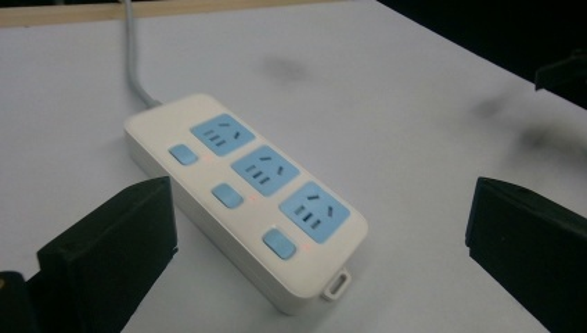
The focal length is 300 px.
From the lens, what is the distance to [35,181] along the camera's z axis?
18.8 cm

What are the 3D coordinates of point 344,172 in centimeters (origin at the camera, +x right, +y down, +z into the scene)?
(4.2, 0.5, 25.4)

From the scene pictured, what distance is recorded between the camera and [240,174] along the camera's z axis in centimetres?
19.1

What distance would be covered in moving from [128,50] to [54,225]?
19.3 cm

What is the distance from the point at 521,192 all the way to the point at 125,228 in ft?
0.309

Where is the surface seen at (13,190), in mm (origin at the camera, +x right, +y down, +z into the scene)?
(-170, 15, 181)

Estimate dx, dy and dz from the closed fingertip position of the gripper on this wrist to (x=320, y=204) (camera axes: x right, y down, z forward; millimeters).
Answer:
(7, 16, 75)

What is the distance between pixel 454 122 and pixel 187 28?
33.7 cm

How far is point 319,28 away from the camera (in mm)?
447

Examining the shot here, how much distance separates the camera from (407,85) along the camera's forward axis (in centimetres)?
38.9

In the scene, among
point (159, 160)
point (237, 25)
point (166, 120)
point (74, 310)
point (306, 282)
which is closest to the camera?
point (74, 310)

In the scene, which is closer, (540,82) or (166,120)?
(166,120)

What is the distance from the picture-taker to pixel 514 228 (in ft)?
0.232

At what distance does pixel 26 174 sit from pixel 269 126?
0.572ft

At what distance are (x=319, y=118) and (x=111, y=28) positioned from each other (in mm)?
247

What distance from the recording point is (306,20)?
1.502 ft

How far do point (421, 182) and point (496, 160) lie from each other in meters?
0.116

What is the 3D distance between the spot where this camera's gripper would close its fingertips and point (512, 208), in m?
0.060

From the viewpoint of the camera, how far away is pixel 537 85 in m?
0.324

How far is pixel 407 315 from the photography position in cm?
18.2

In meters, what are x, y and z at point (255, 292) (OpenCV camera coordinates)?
(-0.022, 0.072, 0.172)

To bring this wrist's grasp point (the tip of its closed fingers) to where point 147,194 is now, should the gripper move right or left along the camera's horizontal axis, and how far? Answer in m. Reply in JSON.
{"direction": "left", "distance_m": 0.046}

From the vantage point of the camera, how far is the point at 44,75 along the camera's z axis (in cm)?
25.3

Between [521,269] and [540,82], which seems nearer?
[521,269]

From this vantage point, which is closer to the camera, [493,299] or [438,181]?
[493,299]

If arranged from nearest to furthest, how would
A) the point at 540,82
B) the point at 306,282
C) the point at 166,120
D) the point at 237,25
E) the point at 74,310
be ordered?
the point at 74,310, the point at 306,282, the point at 166,120, the point at 540,82, the point at 237,25

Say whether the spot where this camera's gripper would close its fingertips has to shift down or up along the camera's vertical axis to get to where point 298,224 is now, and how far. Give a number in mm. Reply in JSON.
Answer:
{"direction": "down", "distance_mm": 26}
